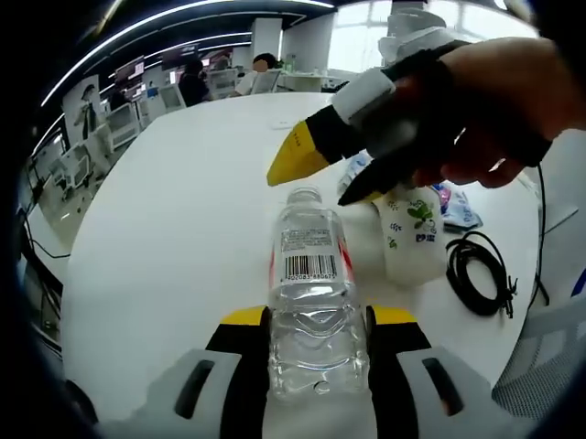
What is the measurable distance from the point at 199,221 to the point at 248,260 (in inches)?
3.26

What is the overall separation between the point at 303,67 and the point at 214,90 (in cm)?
303.1

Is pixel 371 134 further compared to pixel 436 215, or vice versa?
pixel 436 215

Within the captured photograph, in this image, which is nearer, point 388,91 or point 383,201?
point 388,91

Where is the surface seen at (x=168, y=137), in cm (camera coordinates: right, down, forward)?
(-39.9, -24.5, 38.3)

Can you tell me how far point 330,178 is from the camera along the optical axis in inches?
10.63

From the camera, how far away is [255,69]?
142.8 centimetres

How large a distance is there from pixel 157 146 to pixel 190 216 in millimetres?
349

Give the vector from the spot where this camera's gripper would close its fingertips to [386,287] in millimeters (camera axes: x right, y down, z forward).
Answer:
(70, 6, 36)

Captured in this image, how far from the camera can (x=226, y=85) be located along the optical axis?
6.978 ft

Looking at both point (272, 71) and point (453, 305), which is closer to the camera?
point (453, 305)

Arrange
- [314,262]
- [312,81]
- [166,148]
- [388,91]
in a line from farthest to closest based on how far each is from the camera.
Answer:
[312,81] → [166,148] → [314,262] → [388,91]

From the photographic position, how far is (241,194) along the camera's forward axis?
23.1cm

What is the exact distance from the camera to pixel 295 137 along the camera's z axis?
0.106m

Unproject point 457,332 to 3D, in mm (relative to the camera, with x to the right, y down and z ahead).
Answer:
(140, 103, 126)

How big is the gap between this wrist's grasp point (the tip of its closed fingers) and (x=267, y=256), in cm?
6.6

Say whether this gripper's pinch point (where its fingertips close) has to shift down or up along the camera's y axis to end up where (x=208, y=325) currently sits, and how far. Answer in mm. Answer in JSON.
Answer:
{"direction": "down", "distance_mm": 28}

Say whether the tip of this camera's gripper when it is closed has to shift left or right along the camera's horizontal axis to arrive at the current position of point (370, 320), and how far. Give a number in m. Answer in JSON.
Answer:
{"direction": "right", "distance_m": 0.033}

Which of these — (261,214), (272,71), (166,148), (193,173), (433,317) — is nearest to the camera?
(433,317)

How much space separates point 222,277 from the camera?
0.502 ft

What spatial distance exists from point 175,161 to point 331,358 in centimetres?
39.2

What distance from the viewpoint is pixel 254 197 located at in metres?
0.229

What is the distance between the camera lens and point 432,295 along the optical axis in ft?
0.508

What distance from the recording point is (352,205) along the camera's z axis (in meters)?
0.234

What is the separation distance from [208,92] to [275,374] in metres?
2.475

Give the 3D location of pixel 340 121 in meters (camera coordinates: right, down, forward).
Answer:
(0.014, -0.053, 0.088)

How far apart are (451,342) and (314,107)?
0.712 metres
